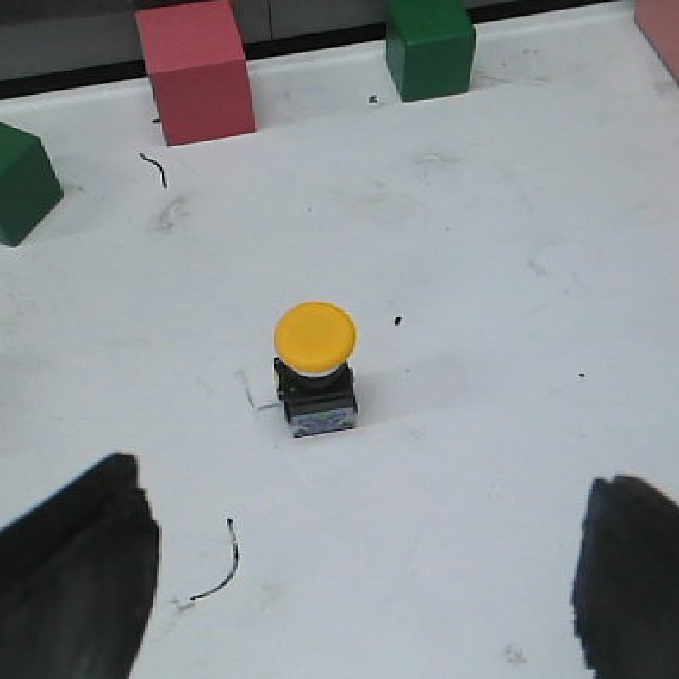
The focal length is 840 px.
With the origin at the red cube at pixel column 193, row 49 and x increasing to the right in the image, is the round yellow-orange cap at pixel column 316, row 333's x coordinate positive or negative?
positive
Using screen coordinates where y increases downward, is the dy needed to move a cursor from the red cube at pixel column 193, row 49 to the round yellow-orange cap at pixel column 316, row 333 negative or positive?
positive
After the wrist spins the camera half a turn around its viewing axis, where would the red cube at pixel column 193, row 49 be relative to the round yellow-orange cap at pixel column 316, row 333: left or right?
right
